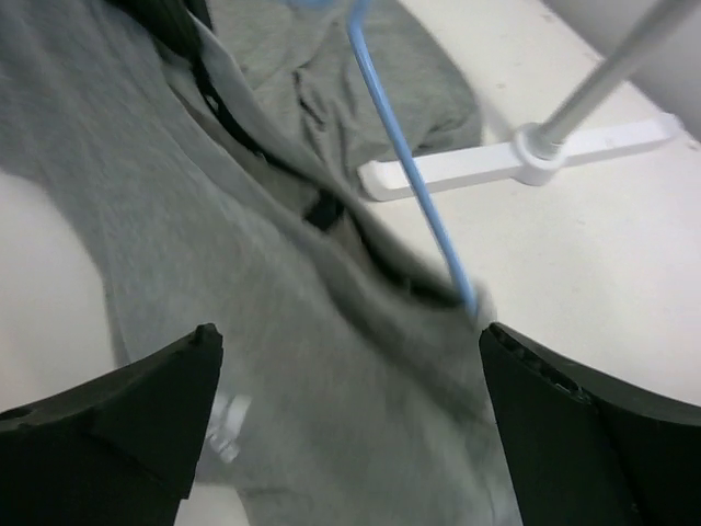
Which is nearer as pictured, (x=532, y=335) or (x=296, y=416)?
(x=296, y=416)

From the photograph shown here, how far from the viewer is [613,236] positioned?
0.419 metres

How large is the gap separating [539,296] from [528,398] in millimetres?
295

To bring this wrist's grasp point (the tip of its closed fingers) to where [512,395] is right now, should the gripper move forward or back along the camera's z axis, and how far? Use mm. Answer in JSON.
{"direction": "back", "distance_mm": 29}

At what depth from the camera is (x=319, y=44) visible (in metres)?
0.423

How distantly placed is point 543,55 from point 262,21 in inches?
12.84

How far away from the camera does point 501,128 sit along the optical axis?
44.7 centimetres

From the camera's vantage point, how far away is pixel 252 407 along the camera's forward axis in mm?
279

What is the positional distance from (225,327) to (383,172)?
0.605ft

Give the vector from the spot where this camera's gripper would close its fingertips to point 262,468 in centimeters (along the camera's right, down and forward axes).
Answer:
(-5.8, 10.6, 12.5)

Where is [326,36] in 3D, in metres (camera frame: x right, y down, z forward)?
(-0.029, -0.232, 0.433)

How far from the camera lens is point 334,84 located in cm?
41.2

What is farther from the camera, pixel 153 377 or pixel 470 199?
pixel 470 199

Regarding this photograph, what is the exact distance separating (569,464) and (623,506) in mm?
18

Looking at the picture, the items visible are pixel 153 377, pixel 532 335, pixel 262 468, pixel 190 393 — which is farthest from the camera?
pixel 532 335

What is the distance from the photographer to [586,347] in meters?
0.367

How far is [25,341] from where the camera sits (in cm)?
29.1

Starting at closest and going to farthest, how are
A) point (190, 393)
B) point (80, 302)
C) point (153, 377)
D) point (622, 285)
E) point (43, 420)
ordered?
point (43, 420), point (153, 377), point (190, 393), point (80, 302), point (622, 285)

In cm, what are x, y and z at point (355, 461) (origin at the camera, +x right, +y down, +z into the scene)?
(0.0, 12.8, 27.9)

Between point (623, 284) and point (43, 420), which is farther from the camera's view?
point (623, 284)

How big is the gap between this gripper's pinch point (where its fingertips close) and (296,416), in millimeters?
157

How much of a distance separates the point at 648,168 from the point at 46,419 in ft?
1.823

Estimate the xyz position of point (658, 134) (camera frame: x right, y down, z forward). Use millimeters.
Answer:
(336, -146, 472)

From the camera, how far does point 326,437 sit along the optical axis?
28.0 centimetres

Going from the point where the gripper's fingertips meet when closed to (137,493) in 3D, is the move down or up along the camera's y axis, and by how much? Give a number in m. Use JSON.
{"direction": "down", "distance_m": 0.025}

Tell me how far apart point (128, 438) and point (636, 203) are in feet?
1.639

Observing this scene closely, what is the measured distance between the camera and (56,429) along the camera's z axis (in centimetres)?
6.6
